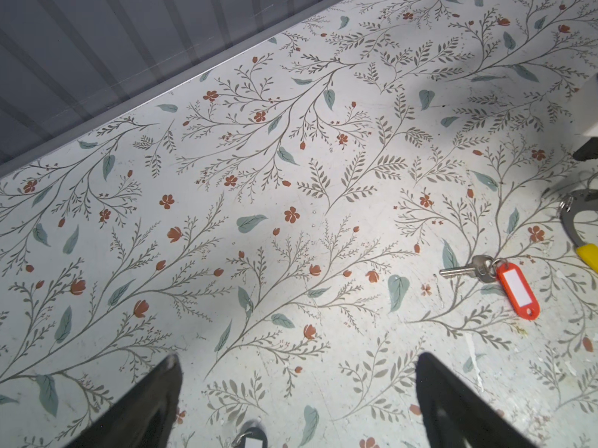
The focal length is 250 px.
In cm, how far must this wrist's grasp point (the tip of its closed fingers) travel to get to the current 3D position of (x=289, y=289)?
15.0

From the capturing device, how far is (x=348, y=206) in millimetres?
269

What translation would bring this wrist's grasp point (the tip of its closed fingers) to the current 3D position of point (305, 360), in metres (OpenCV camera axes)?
(0.007, 0.062, 0.129)

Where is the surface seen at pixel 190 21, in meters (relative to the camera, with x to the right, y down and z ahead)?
(-0.145, -0.254, 0.336)

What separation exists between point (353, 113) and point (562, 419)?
1.067 feet

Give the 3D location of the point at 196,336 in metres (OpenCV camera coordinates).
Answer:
(-0.095, 0.098, 0.234)

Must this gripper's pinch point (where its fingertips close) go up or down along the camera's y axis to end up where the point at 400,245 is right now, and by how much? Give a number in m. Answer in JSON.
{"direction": "up", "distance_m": 0.031}

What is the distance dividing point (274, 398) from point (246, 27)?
453 millimetres

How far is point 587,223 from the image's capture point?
249 mm

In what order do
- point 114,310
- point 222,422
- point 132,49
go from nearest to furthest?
point 222,422, point 114,310, point 132,49

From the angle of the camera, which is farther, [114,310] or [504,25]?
[504,25]

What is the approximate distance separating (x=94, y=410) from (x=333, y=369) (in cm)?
21.1

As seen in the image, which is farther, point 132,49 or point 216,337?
point 132,49

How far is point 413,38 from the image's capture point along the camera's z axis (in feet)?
1.137

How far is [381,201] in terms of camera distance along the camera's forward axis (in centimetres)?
26.9

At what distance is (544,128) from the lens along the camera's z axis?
0.946 ft

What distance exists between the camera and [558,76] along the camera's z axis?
1.021 ft

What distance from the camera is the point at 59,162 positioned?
1.015 feet

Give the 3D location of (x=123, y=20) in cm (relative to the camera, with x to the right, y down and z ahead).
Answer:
(-20.8, -22.6, 29.8)

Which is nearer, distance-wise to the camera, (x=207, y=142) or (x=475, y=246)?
(x=475, y=246)

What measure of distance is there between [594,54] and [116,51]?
1.976ft

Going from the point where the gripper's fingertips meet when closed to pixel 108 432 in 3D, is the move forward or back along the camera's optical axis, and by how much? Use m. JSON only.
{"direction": "back", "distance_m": 0.033}

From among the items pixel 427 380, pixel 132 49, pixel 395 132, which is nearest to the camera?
pixel 427 380

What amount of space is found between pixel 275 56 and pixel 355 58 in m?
0.111

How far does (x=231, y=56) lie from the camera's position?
37.0 cm

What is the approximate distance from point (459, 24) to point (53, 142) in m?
0.571

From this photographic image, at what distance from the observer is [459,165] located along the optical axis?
0.913 ft
